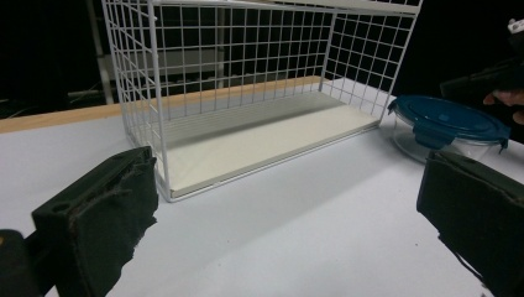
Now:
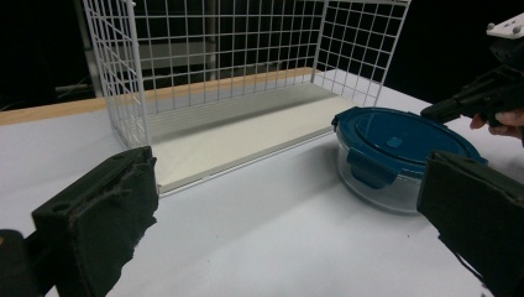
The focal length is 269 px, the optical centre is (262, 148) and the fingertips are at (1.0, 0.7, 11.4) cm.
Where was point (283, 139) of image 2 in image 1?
[293, 146]
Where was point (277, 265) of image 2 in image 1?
[286, 269]
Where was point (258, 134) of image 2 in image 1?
[268, 141]
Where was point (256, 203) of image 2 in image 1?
[267, 209]
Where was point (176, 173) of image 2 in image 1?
[188, 179]
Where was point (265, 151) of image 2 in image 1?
[275, 158]
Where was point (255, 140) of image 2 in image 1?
[265, 147]
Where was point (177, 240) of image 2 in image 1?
[187, 244]
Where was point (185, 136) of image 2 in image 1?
[197, 143]
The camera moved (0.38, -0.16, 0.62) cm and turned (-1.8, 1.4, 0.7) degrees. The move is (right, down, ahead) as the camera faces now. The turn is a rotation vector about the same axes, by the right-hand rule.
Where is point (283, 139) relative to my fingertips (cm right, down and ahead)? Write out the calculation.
In image 1: (293, 146)
Lens distortion: small
With the camera's turn undone = (293, 146) rotated by (1.8, -1.4, -0.7) degrees = (286, 137)
Shift in x = 286 - 283 = 3 px, too small to triangulate
Depth by eye ≈ 37.2 cm
Right of the camera = (x - centre x) × depth / focal length = (283 - 262) × 37.2 / 269 = 2.9 cm
Down from the camera = (y - centre y) × depth / focal length = (139 - 148) × 37.2 / 269 = -1.2 cm
Offset = (right, down, depth) - fingertips = (2.9, -1.2, 37.2) - (1.0, 0.7, 11.4) = (1.9, -1.9, 25.8) cm
Between the fingers? no
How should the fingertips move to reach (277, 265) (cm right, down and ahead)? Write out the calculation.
In image 1: (286, 269)
Lens distortion: small
With the camera's turn undone = (286, 269) rotated by (1.8, -1.4, -0.7) degrees = (281, 259)
Shift in y = 259 - 265 = -6 px, too small to triangulate
Depth by eye ≈ 22.3 cm
Right of the camera = (x - centre x) × depth / focal length = (277 - 262) × 22.3 / 269 = 1.2 cm
Down from the camera = (y - centre y) × depth / focal length = (265 - 148) × 22.3 / 269 = 9.7 cm
Offset = (right, down, depth) - fingertips = (1.2, 9.7, 22.3) - (1.0, 0.7, 11.4) = (0.2, 9.0, 10.9) cm
Between the fingers? no
